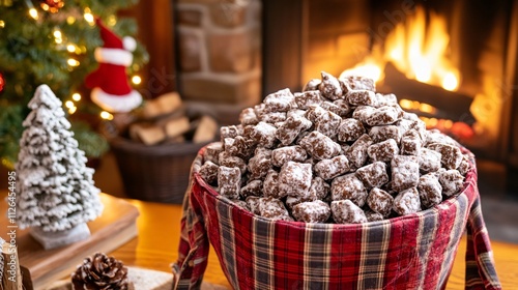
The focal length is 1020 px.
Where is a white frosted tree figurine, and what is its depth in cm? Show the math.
Location: (53, 176)
Edges: (40, 87), (63, 244)
Size in the image = sqrt((63 - 40)^2 + (244 - 87)^2) = 159 px
Actual size ≈ 13.2 cm
Distance from the camera = focal length * actual size / size in the image = 1020 * 13.2 / 159 = 84.7 cm
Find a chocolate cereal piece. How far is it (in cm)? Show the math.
Location: (320, 145)
Edges: (301, 139), (339, 152)
Size in the image = sqrt((339 - 301)^2 + (152 - 139)^2) = 40 px
Actual size ≈ 2.9 cm
Distance from the camera = focal length * actual size / size in the image = 1020 * 2.9 / 40 = 74.0 cm
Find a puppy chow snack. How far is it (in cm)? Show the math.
Location: (334, 155)
Edges: (203, 153), (470, 162)
Size in the image = sqrt((470 - 203)^2 + (162 - 153)^2) = 267 px
Actual size ≈ 19.5 cm
Distance from the camera = focal length * actual size / size in the image = 1020 * 19.5 / 267 = 74.5 cm
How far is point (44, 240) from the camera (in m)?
0.852
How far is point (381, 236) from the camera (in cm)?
70.6
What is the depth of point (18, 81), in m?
1.173
